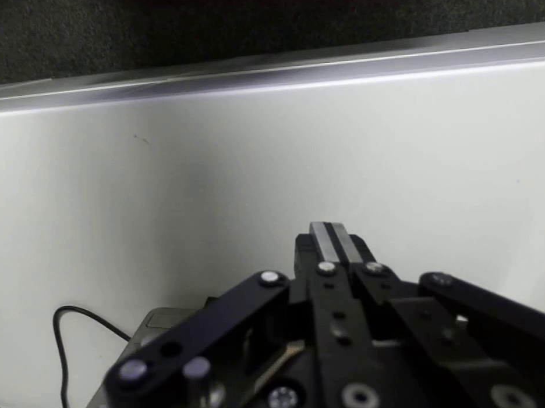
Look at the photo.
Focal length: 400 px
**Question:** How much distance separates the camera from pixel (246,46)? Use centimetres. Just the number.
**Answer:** 124.1

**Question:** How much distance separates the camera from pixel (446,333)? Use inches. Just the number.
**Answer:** 3.6

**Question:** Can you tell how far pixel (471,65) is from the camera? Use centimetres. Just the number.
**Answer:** 37.3

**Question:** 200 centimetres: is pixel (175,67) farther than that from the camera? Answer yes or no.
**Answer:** No.

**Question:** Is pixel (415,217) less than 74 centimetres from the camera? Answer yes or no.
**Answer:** Yes.

